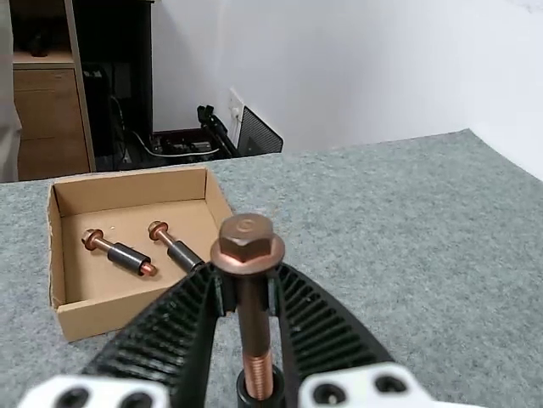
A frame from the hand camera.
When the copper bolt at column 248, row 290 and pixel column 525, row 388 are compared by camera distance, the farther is pixel column 525, row 388.
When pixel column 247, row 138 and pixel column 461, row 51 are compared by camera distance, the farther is pixel column 247, row 138.
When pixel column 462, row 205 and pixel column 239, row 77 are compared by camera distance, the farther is pixel column 239, row 77.
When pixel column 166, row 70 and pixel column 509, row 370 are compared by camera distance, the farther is pixel column 166, row 70.
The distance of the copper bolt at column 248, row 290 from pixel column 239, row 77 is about 130.9 centimetres.
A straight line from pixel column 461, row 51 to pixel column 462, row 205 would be 29.9 centimetres long.
